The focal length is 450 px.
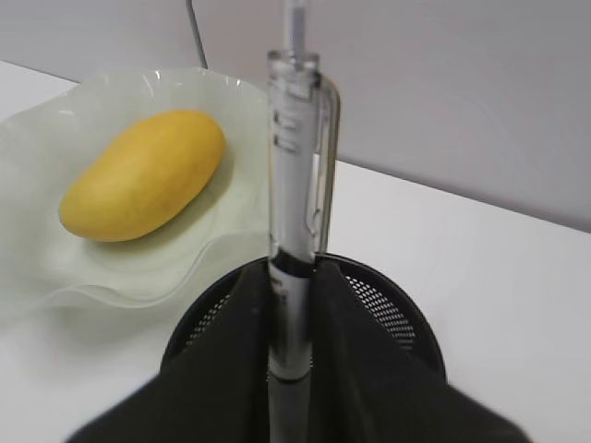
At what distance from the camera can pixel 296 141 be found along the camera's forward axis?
96 mm

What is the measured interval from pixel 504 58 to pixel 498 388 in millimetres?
165

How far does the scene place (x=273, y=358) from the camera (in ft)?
0.389

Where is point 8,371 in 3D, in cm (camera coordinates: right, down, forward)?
(-14.4, 8.4, 22.8)

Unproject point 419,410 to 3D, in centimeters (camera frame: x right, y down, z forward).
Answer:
(1.6, 2.8, 6.1)

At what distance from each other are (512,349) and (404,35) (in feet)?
0.578

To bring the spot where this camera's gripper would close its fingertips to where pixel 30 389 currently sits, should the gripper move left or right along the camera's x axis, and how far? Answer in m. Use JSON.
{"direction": "left", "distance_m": 0.128}

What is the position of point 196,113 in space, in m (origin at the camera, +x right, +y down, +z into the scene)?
(-0.071, -0.064, 0.320)

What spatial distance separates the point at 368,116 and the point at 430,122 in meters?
0.042

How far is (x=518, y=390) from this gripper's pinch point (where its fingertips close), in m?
0.142

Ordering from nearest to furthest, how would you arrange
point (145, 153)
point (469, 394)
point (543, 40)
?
point (469, 394), point (543, 40), point (145, 153)

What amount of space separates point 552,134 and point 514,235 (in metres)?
0.061

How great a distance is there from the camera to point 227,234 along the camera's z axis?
0.931ft

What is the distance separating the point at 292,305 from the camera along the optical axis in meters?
0.110

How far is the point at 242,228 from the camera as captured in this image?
11.81 inches

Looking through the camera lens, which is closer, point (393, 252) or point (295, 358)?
point (295, 358)

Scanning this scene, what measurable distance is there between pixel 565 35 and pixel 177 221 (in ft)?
0.823

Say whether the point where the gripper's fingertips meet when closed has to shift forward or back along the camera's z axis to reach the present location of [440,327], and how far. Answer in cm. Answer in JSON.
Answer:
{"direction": "forward", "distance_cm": 10.6}

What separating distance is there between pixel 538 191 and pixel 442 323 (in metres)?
0.117

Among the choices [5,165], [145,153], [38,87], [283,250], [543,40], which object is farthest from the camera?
[38,87]

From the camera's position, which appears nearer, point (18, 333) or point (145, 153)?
point (18, 333)

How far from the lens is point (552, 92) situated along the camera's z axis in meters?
0.241

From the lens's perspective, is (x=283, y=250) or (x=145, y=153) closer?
(x=283, y=250)

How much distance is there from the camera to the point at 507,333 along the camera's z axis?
8.75 inches

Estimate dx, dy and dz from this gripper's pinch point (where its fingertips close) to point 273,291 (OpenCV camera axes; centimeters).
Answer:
(-0.5, -0.4, -1.1)

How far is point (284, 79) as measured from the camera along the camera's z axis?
0.305 feet

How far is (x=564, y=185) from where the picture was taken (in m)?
0.273
